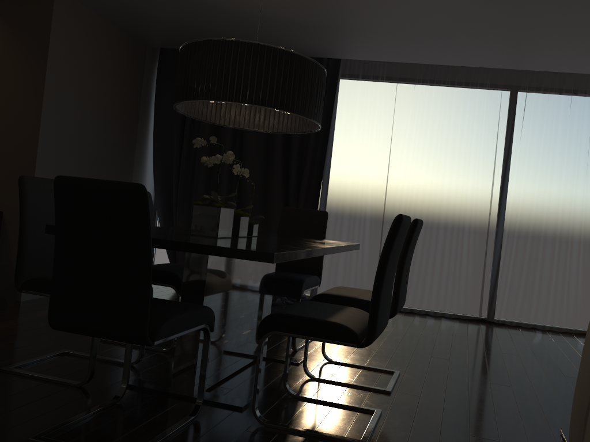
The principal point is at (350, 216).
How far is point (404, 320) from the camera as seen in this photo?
4.90m

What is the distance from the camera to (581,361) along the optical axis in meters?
1.85

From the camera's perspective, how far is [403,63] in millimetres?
5412

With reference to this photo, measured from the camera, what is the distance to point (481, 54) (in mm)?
4508

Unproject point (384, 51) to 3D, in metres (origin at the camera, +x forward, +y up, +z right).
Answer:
(4.69, 1.52, 0.31)

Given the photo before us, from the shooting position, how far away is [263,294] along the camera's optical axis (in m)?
3.08

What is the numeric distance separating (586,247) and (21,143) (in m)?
5.22

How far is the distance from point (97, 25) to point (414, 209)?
3.48 m

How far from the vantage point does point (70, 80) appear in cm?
427

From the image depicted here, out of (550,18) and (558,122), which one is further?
(558,122)

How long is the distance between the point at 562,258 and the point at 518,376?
2194mm

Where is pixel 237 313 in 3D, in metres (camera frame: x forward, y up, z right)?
(2.75, -0.53, -0.61)

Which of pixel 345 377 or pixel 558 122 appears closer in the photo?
pixel 345 377

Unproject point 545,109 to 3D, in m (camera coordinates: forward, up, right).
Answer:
(5.19, 1.09, 2.00)

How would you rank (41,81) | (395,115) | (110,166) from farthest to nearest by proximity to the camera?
1. (395,115)
2. (110,166)
3. (41,81)

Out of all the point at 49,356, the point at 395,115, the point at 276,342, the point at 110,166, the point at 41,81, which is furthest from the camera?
the point at 395,115

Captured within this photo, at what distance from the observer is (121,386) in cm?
229

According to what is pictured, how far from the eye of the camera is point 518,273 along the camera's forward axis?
5.20 meters

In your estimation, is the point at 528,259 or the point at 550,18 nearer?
the point at 550,18

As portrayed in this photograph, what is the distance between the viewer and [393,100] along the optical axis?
542 centimetres

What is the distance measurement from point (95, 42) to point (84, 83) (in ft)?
1.30

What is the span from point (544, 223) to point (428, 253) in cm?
122

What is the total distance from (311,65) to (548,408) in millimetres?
2250
